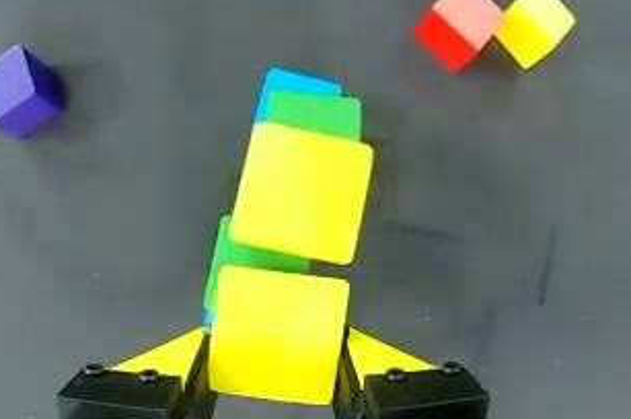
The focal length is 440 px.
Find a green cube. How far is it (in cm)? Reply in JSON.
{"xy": [319, 113], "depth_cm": 14.3}
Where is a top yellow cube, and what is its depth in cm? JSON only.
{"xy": [537, 21], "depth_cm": 18.3}
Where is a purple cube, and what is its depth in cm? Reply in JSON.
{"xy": [21, 97], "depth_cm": 16.5}
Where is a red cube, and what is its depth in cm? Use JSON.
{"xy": [465, 17], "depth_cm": 18.1}
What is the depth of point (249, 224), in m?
0.102
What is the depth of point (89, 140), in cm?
19.3
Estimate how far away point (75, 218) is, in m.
0.187
